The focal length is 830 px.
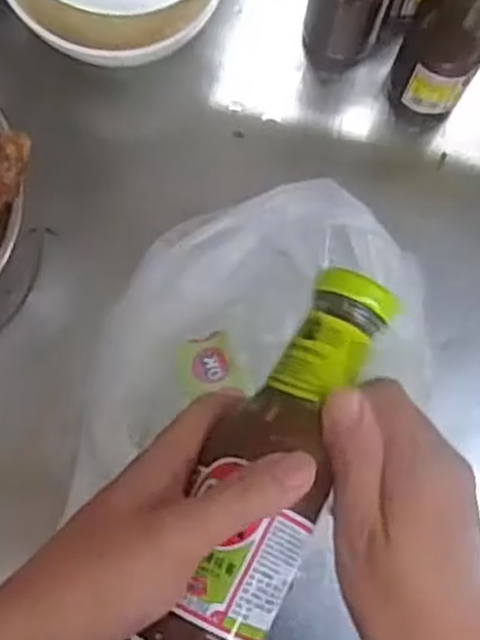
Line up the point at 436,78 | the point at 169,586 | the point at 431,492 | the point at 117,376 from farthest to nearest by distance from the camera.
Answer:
the point at 436,78 > the point at 117,376 > the point at 431,492 > the point at 169,586

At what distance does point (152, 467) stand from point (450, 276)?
0.382m

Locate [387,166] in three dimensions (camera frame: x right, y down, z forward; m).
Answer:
(0.120, -0.123, 0.674)

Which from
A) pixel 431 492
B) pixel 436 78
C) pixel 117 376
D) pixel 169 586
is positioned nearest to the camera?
pixel 169 586

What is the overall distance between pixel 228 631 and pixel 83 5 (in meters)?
0.480

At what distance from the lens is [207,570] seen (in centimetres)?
33.1

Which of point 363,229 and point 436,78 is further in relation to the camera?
point 436,78

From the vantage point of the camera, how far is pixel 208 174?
0.678 metres

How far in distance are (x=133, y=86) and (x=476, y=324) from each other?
32.8cm

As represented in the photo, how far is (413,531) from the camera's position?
336 mm

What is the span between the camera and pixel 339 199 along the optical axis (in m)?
0.513

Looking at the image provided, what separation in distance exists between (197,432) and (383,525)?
0.091m

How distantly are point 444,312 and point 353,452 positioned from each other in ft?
1.122

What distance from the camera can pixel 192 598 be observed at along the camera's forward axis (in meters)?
0.327

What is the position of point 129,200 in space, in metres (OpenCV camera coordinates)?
(-0.089, -0.096, 0.678)

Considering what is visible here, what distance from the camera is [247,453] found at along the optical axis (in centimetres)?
34.9

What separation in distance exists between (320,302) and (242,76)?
0.419 meters

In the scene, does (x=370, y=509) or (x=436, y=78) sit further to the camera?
(x=436, y=78)

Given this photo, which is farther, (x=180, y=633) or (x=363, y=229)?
(x=363, y=229)

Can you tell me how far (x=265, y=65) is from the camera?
0.747 meters

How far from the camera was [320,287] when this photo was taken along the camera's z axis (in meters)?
0.385

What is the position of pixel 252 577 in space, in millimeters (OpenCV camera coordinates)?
(5, 106, 335)

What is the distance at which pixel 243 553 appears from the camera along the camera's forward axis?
1.097 feet
